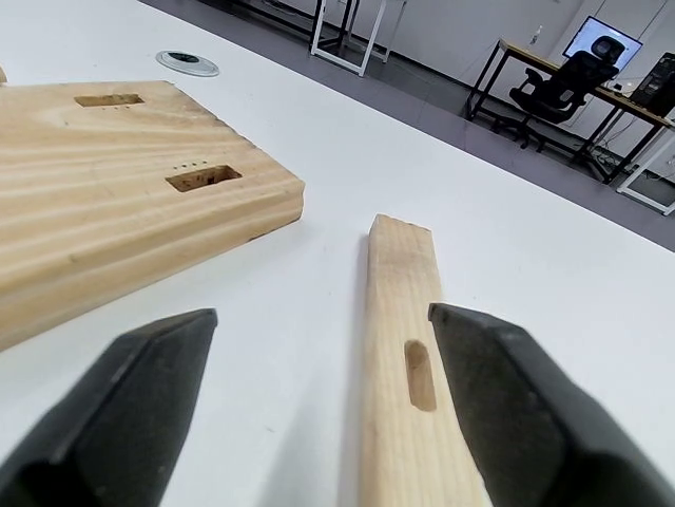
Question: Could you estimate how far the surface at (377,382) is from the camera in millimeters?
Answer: The surface at (377,382) lies at roughly 133 mm from the camera.

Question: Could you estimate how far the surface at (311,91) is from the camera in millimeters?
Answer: The surface at (311,91) lies at roughly 388 mm from the camera.

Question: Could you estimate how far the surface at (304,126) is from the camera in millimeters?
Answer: The surface at (304,126) lies at roughly 325 mm from the camera.

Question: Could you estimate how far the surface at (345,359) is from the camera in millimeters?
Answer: The surface at (345,359) lies at roughly 160 mm from the camera.

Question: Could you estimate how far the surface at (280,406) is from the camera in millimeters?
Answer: The surface at (280,406) lies at roughly 135 mm from the camera.

